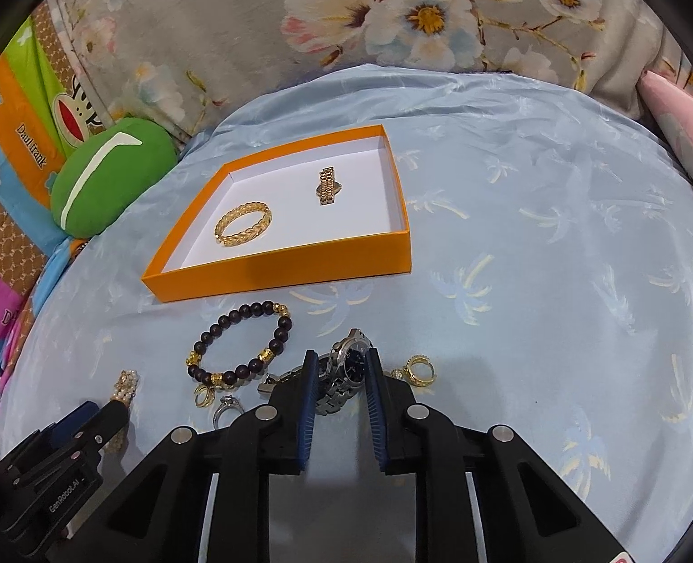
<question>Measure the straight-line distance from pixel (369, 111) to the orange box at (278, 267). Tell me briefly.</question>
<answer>About 13.5 inches, straight-line.</answer>
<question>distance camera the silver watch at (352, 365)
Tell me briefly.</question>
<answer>Depth: 4.8 inches.</answer>
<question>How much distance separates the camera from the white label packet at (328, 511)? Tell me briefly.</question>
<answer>I'd need a view that shows the white label packet, and this one doesn't.</answer>
